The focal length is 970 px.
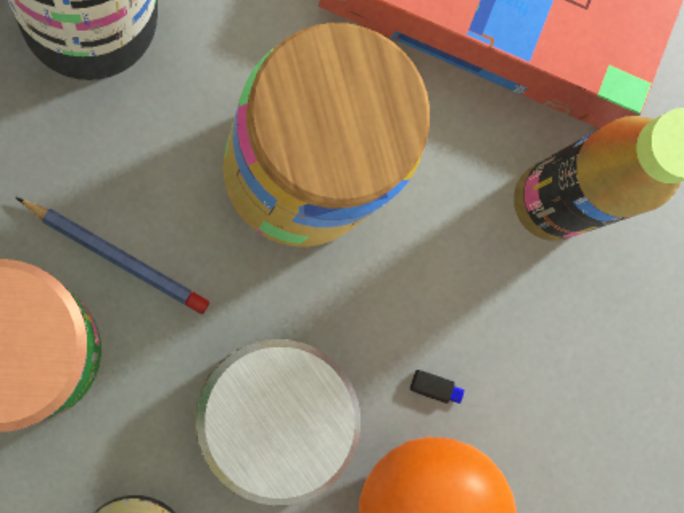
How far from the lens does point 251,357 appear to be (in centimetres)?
48.9

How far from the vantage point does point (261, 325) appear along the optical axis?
1.729 ft

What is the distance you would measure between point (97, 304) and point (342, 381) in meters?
0.138

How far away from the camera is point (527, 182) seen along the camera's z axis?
545 millimetres

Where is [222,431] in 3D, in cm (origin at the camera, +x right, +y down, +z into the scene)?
(-6.0, 8.9, 48.2)

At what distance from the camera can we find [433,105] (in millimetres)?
560

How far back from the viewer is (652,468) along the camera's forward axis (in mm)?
558

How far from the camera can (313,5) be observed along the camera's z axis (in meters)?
0.554

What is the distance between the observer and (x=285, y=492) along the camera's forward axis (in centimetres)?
48.4

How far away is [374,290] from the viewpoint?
21.30 inches

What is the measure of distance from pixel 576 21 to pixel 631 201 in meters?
0.126

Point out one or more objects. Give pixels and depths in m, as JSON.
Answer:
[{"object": "jar", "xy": [324, 134], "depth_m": 0.419}, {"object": "bottle", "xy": [615, 172], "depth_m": 0.455}]

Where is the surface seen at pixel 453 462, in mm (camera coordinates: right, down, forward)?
(54, 101, 474)
